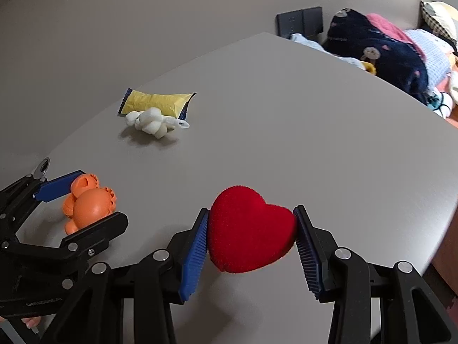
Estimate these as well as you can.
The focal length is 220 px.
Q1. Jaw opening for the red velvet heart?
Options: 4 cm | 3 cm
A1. 4 cm

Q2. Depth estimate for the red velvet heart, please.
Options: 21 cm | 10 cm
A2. 10 cm

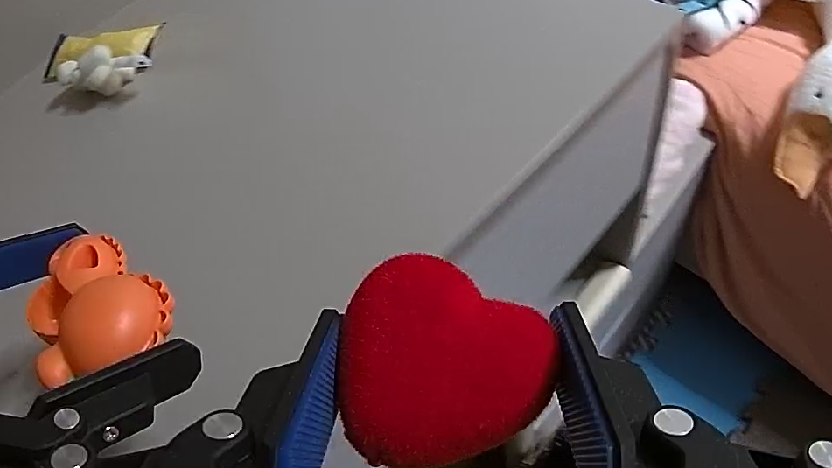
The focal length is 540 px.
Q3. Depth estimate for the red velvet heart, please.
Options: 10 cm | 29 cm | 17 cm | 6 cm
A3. 10 cm

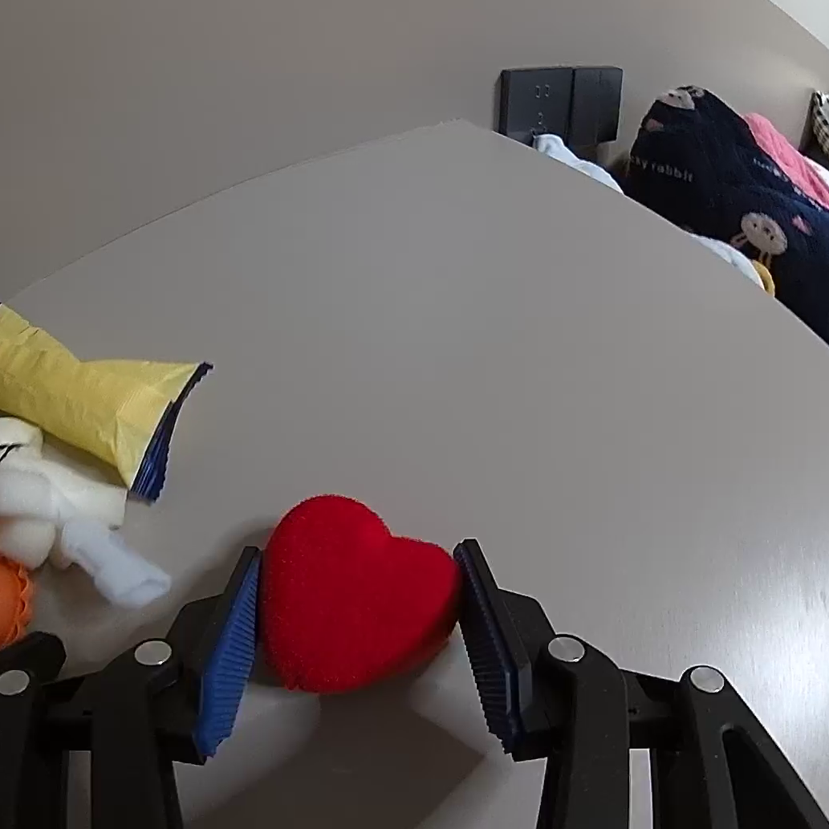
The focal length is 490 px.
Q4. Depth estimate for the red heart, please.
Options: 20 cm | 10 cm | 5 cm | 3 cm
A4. 10 cm

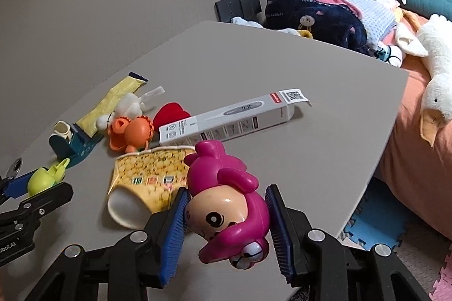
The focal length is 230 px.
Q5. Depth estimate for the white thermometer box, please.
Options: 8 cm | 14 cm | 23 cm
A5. 23 cm

